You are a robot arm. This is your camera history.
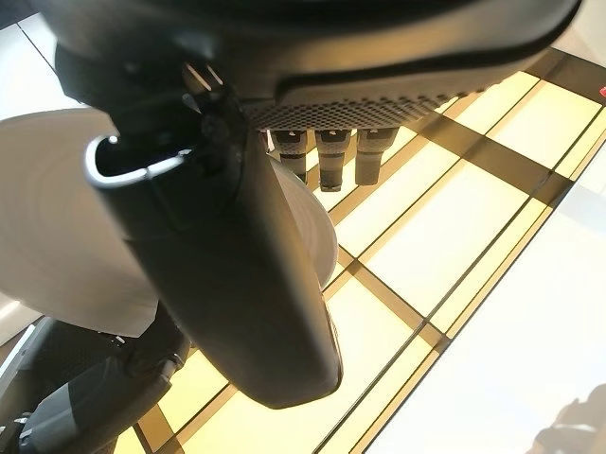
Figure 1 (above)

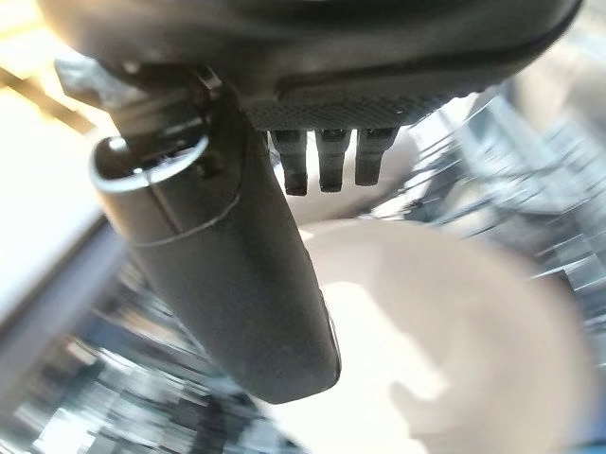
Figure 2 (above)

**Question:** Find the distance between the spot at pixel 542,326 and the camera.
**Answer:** It's about 19.8 centimetres away.

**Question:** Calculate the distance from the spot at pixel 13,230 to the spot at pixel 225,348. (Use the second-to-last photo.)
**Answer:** approx 15.9 centimetres

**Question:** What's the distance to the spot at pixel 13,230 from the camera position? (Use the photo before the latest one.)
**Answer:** Estimated at 15.2 centimetres.

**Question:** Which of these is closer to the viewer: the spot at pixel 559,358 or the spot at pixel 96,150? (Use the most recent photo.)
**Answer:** The spot at pixel 96,150, it seems.

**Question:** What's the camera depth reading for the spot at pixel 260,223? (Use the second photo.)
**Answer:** Close to 6.4 centimetres.

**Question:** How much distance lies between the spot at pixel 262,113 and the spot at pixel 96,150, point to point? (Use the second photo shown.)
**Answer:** Roughly 3.5 centimetres.

